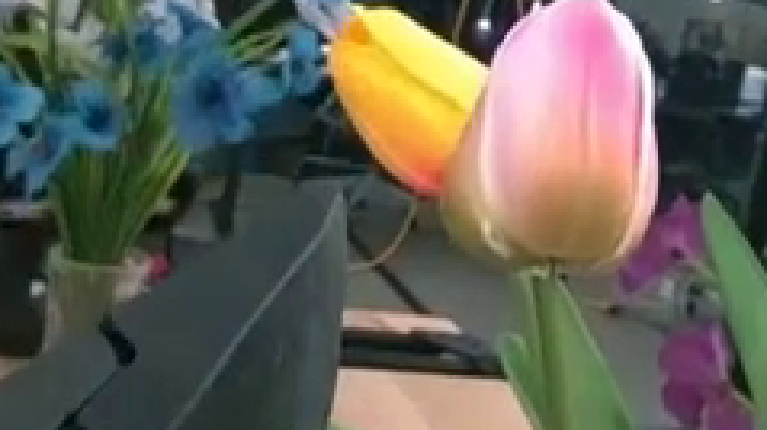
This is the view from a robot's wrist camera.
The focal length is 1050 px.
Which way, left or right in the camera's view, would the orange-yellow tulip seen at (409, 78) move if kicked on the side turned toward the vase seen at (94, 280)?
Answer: right
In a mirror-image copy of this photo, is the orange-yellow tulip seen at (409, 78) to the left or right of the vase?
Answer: left
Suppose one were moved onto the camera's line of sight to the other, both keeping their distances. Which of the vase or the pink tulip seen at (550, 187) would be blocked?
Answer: the vase
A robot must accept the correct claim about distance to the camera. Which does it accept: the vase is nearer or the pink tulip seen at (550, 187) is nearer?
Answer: the pink tulip is nearer
